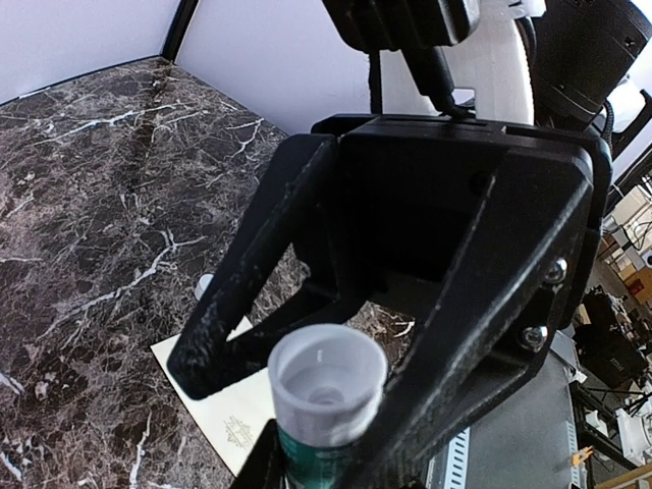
Q1. How distant is the spot at x=156, y=383 from the spot at x=148, y=71, in cm?
A1. 60.1

Q2. How distant is the spot at x=102, y=102 from the spot at x=44, y=446, in cm?
A2. 50.0

Q3. How distant is the spot at x=567, y=138 from the spot at x=563, y=435, in cm?
A3. 73.8

Q4. From this vantage point, how far off is the spot at x=567, y=138, in cm?
A4. 7.4

Q5. camera to the spot at x=148, y=71 distance pls
Report lengths in cm.
A5. 58.8

Q6. Find the depth of the spot at x=156, y=383. Report lengths in cm.
A6. 27.1

Q7. Camera distance of the spot at x=610, y=308, in cm?
A7. 257.1

